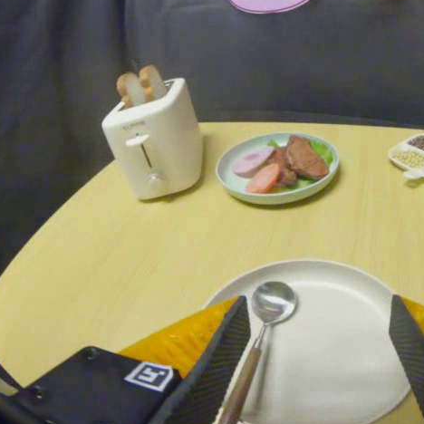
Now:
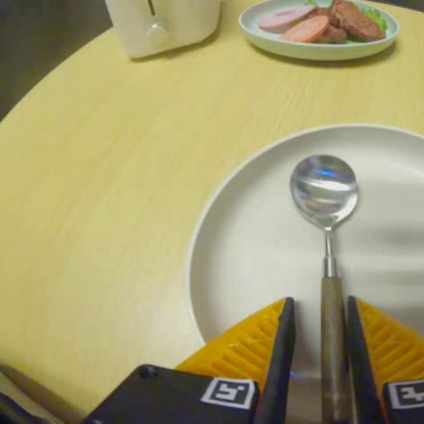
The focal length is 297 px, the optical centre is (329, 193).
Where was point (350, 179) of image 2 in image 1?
[289, 296]
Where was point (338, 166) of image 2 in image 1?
[282, 288]
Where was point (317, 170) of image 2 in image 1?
[269, 291]
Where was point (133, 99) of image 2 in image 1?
[145, 237]
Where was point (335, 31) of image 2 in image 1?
[287, 174]
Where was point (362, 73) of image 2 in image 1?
[309, 210]
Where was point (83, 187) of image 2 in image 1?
[116, 300]
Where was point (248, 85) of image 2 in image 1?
[226, 228]
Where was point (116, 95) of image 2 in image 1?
[131, 232]
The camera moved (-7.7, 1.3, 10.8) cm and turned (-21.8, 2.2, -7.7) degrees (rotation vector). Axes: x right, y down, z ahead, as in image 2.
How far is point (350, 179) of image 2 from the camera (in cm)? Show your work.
Same point in image 1: (289, 296)
Lens distortion: too large to triangulate
Estimated depth ≈ 20.4 cm
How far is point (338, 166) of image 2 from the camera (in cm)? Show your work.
Same point in image 1: (282, 288)
Lens distortion: too large to triangulate
Estimated depth ≈ 20.7 cm
